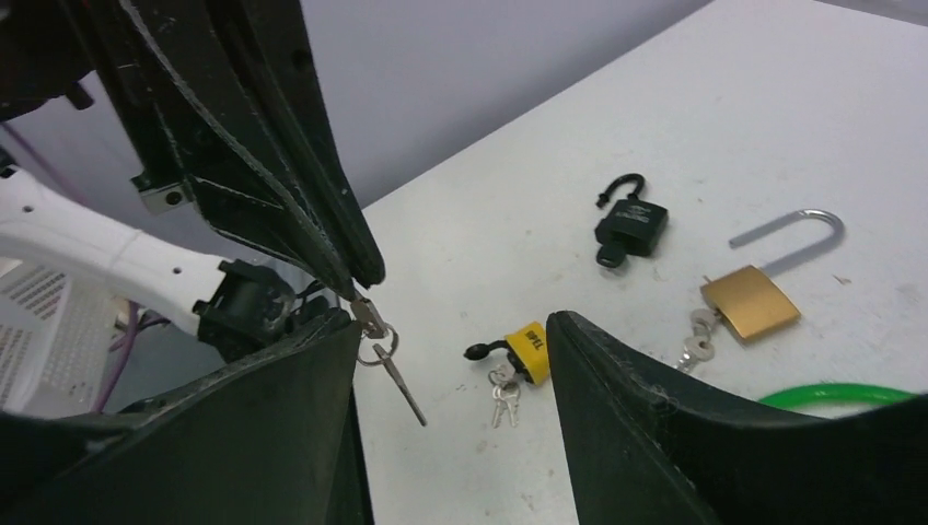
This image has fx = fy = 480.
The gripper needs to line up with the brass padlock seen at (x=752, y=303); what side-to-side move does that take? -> 228 mm right
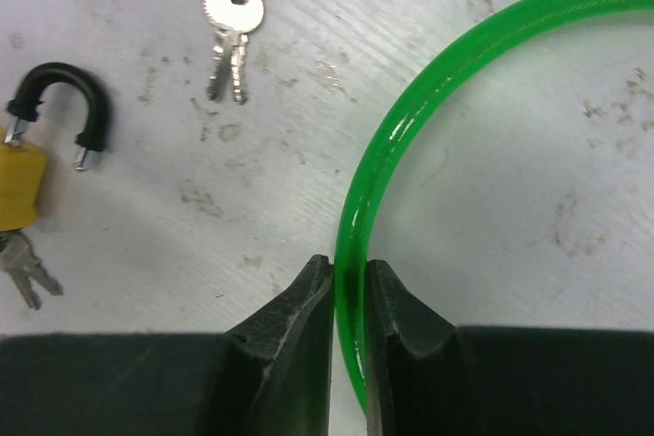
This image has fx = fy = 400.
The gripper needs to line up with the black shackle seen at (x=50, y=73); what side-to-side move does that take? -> 118 mm left
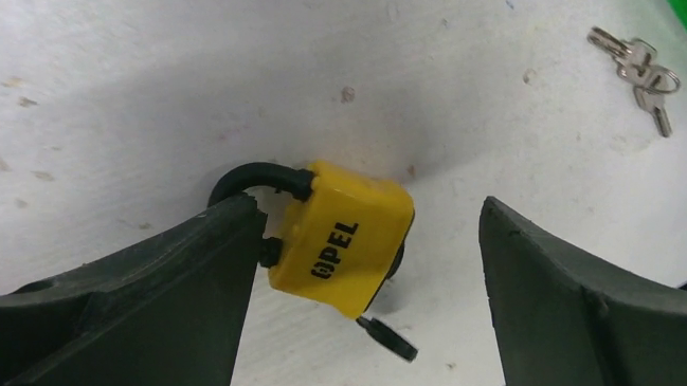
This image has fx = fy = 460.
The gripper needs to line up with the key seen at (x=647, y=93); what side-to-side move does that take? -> 129 mm right
